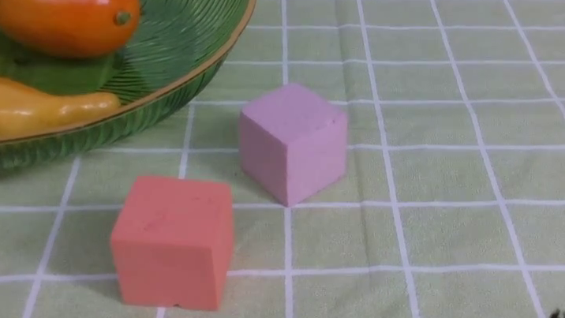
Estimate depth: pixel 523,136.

I'd say 14.4in.

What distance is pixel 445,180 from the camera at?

Depth: 13.3in.

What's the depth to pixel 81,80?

15.9in from the camera.

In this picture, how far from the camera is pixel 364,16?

The camera is 18.4in from pixel 364,16.

